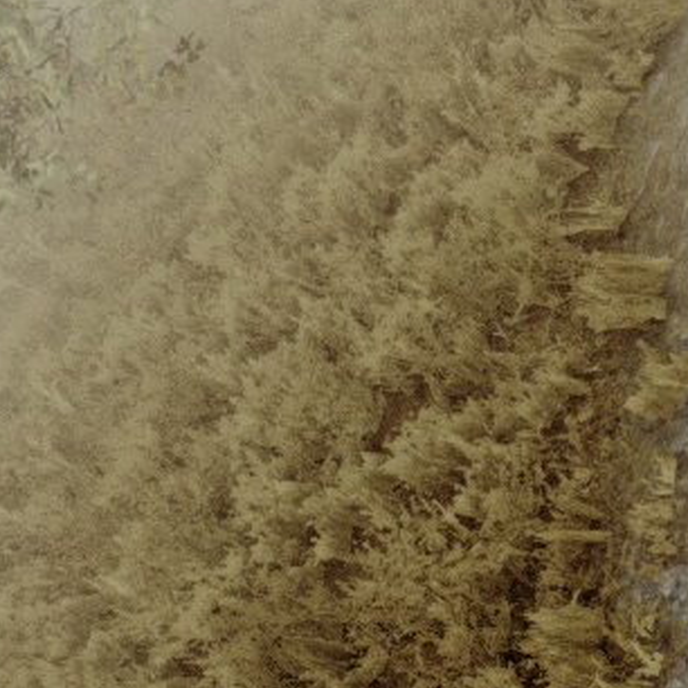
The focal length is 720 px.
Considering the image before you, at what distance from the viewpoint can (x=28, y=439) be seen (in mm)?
5329

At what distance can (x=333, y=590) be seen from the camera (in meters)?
3.80

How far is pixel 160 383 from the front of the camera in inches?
199

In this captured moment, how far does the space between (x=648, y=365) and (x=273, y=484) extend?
2208mm

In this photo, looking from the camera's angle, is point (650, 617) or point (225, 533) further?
point (225, 533)

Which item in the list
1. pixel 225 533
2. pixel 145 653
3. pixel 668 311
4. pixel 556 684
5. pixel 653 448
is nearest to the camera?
pixel 556 684

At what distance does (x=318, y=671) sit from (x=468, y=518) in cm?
101

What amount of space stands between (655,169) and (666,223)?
399mm

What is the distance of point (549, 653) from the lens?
2.69 meters

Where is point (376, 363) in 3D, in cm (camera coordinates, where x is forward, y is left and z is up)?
(366, -18, -11)

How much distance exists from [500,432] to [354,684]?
1.39 m

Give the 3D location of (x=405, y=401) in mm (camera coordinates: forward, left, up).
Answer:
(4141, -375, -346)

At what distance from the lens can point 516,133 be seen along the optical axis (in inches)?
163

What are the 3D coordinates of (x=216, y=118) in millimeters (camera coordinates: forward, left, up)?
(7025, 1135, 2059)

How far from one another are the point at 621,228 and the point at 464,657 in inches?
87.4

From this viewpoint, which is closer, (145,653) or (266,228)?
(145,653)

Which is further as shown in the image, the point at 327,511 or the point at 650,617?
the point at 327,511

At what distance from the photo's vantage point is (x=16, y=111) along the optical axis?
6.13 m

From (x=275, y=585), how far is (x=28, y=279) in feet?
18.7

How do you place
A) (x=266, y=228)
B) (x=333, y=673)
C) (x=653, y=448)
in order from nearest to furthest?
(x=653, y=448)
(x=333, y=673)
(x=266, y=228)

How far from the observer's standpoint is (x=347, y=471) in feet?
12.2

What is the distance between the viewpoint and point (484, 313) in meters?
3.96

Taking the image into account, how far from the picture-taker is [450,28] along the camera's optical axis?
4.94m
